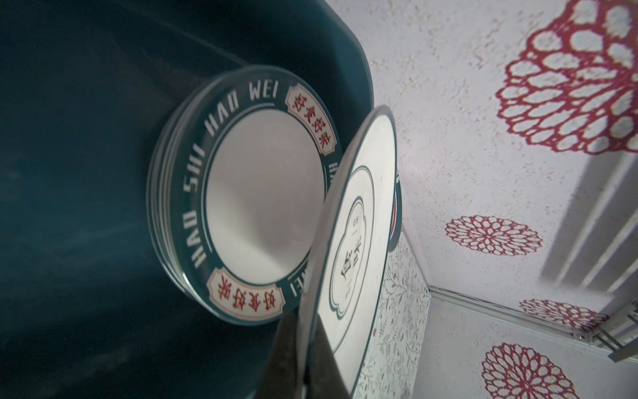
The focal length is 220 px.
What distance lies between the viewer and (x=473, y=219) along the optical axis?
496 mm

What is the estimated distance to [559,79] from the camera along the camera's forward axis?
0.245 m

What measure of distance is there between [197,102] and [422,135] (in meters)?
0.371

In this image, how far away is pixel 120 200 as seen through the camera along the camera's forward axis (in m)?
0.137

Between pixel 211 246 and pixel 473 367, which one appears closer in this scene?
pixel 211 246

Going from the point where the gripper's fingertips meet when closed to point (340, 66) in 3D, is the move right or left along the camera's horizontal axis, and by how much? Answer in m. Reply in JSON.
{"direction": "right", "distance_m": 0.038}

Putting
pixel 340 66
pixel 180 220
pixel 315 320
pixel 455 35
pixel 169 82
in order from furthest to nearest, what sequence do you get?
pixel 455 35 > pixel 340 66 > pixel 169 82 > pixel 180 220 > pixel 315 320

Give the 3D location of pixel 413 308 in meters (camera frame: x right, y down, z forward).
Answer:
(0.350, 0.318, 0.683)

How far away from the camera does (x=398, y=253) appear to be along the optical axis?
1.783ft

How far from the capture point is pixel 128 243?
0.142 metres

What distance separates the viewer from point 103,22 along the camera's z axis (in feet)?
0.411

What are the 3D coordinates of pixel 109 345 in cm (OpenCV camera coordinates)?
(-11.8, 8.7, 13.8)

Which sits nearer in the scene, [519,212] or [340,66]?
[340,66]

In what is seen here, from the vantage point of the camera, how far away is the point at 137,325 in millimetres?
149

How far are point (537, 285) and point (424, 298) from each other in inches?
11.72

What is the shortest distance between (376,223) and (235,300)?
0.384ft

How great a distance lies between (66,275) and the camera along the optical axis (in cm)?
12.3

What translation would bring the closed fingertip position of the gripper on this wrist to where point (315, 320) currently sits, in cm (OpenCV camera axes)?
(0.6, -1.2, -1.9)

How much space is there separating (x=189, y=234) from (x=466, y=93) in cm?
36.3

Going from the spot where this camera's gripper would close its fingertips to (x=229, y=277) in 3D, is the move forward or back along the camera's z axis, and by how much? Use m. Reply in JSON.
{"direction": "forward", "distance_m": 0.051}

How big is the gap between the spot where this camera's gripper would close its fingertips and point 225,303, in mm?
67

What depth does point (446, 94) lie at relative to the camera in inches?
12.08

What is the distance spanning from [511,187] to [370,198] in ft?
1.283

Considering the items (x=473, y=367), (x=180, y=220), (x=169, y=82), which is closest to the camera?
(x=180, y=220)

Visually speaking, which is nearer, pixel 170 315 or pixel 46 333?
pixel 46 333

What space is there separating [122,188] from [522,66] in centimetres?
39.8

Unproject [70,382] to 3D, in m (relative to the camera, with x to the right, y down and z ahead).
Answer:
(-0.130, 0.099, 0.126)
